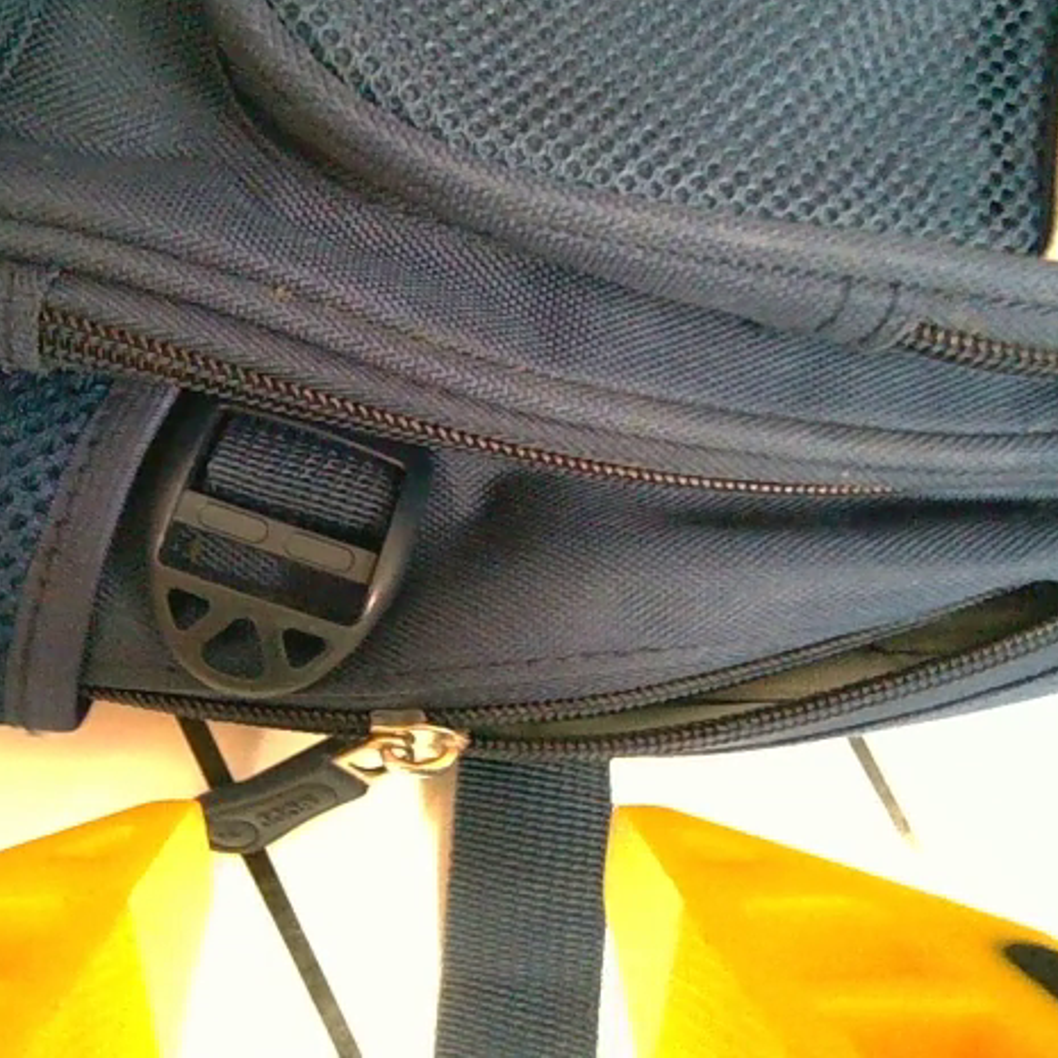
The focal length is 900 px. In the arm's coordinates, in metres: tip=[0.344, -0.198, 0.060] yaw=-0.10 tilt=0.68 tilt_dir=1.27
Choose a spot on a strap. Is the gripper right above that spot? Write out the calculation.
Strap: pixel (524, 911)
Spot straight below the gripper: (363, 800)
Gap right in the picture ≈ 0.026 m
Gap up in the picture ≈ -0.018 m
Picture right, in the arm's axes = (cos(yaw), sin(yaw)) = (cos(-0.10), sin(-0.10)) = (0.995, -0.100)
Picture up, in the arm's axes = (-sin(yaw), cos(yaw)) = (0.100, 0.995)
Move = gap right × picture right + gap up × picture up = 0.026 × (0.995, -0.100) + (-0.018) × (0.100, 0.995) = (0.024, -0.021) m
Goal = tip + move = (0.344, -0.198) + (0.024, -0.021) = (0.368, -0.219) m
Length of the move = √(0.024² + (-0.021)²) = 0.032 m
Lined up (within 0.02 m)? 0.032 ≥ 0.02, so no
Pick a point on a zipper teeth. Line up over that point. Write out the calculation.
Zipper teeth: pixel (73, 340)
Spot straight below the gripper: (363, 800)
Gap right in the picture ≈ -0.038 m
Gap up in the picture ≈ 0.054 m
Picture right, in the arm's axes = (cos(yaw), sin(yaw)) = (cos(-0.10), sin(-0.10)) = (0.995, -0.100)
Picture up, in the arm's axes = (-sin(yaw), cos(yaw)) = (0.100, 0.995)
Move = gap right × picture right + gap up × picture up = -0.038 × (0.995, -0.100) + 0.054 × (0.100, 0.995) = (-0.032, 0.058) m
Goal = tip + move = (0.344, -0.198) + (-0.032, 0.058) = (0.312, -0.140) m
Length of the move = √((-0.032)² + 0.058²) = 0.066 m
Lined up before moving (within 0.02 m)? 0.066 ≥ 0.02, so no
